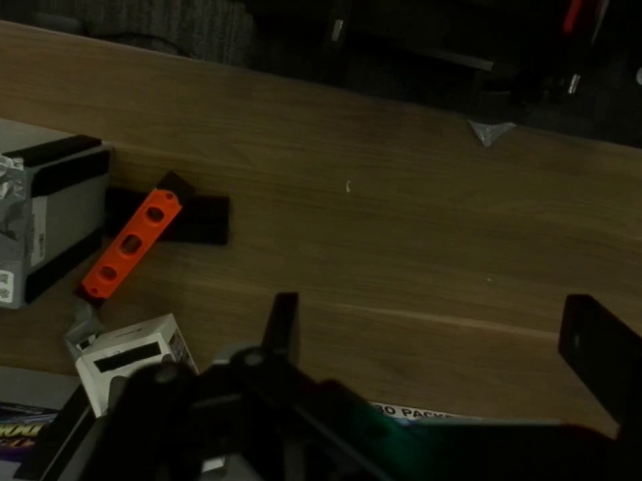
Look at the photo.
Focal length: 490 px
**Question:** How far away from the viewer does the spot at pixel [519, 296] sit?
**Answer:** around 27.8 inches

**Question:** From the camera's point of view, which is nearer: the spot at pixel [357, 217] or the spot at pixel [598, 112]?
**Answer:** the spot at pixel [357, 217]

**Question:** camera to the spot at pixel [616, 189] distance pls
**Answer:** around 25.8 inches

**Question:** distance from camera to the spot at pixel [287, 243]?
**Answer:** around 26.9 inches

**Question:** Give the depth of the spot at pixel [461, 346] relative to the camera.
**Answer:** around 28.9 inches

